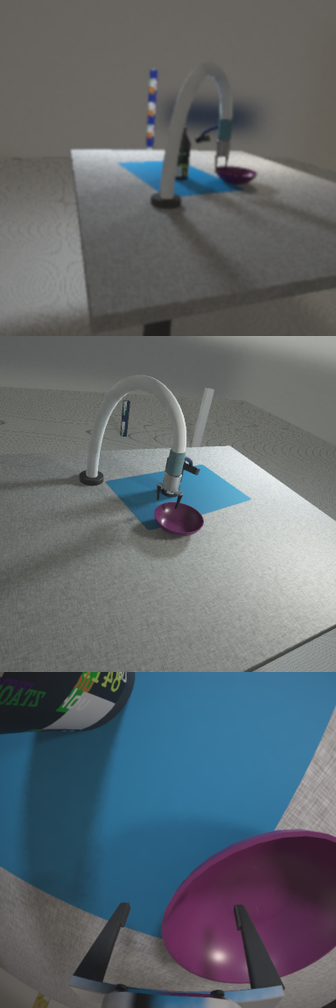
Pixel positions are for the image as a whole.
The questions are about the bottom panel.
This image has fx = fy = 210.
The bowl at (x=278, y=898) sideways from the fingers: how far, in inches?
3.3 in to the right

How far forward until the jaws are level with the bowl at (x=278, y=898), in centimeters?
4.2 cm

